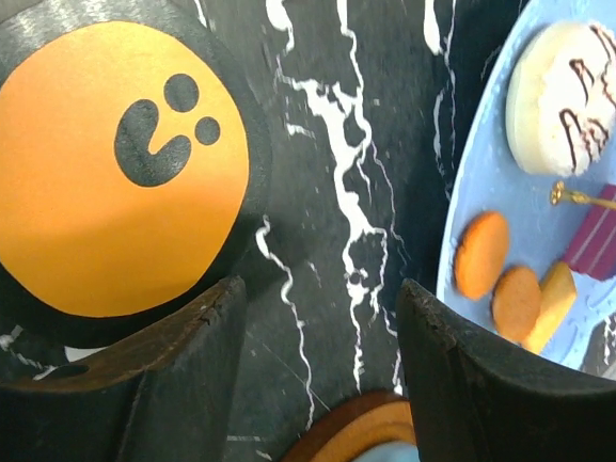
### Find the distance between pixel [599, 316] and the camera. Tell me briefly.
Depth: 0.32 metres.

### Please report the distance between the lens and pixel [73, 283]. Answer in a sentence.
Pixel [73, 283] sits about 0.12 metres away.

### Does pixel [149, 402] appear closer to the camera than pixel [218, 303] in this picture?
Yes

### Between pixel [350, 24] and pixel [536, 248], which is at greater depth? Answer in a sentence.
Pixel [536, 248] is more distant.

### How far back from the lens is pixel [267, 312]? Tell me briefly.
Roughly 0.16 metres.

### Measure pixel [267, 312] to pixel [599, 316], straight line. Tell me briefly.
approx 0.28 metres

